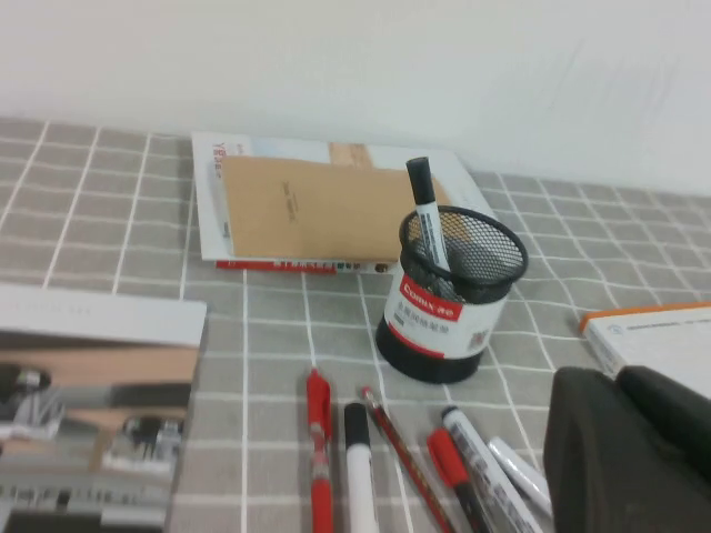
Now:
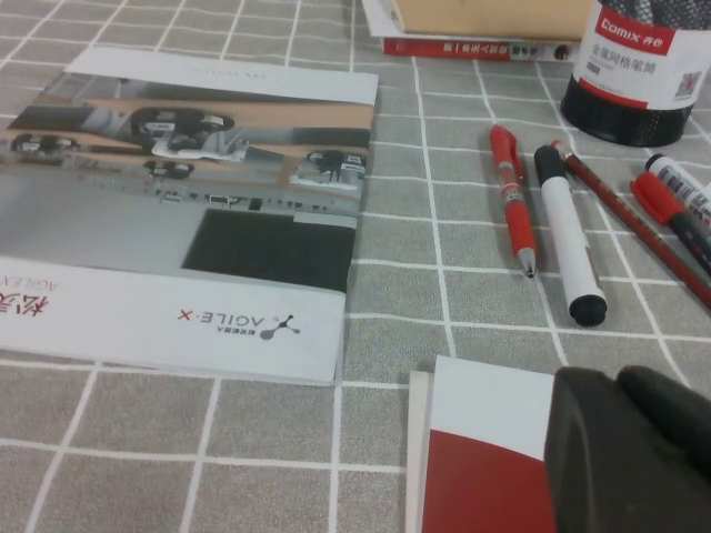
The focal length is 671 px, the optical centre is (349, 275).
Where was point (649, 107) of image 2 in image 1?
[445, 356]
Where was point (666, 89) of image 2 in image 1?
[458, 344]
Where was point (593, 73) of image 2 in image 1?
[399, 324]
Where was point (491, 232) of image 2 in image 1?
[296, 511]
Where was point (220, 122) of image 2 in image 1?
[36, 381]
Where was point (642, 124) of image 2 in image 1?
[442, 366]
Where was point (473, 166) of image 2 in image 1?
[289, 419]
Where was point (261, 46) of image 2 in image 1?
[91, 261]
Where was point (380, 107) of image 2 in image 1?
[206, 343]
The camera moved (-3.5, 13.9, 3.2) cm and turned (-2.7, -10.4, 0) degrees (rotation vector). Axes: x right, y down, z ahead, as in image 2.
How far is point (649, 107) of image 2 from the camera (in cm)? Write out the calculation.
Match in image 1: (445, 356)
Lens distortion: small
Corrected for the turn = (445, 356) rotated by (2.7, 10.4, 0) degrees = (573, 327)
Shift in y = 327 - 107 = 220 px
Pixels from centre = 327 - 275 = 52 px
Depth = (focal length × move down - pixels from centre × move ahead) / shift = (671 × 13.9 - 52 × 3.2) / 220 = (9326.9 - 166.4) / 220 = 9160.5 / 220 = 41.6 cm
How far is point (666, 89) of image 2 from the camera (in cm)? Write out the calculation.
Match in image 1: (458, 344)
Lens distortion: small
Corrected for the turn = (458, 344) rotated by (2.7, 10.4, 0) degrees = (588, 315)
Shift in y = 315 - 89 = 226 px
Pixels from centre = 315 - 275 = 40 px
Depth = (focal length × move down - pixels from centre × move ahead) / shift = (671 × 13.9 - 40 × 3.2) / 226 = (9326.9 - 128) / 226 = 9198.9 / 226 = 40.7 cm
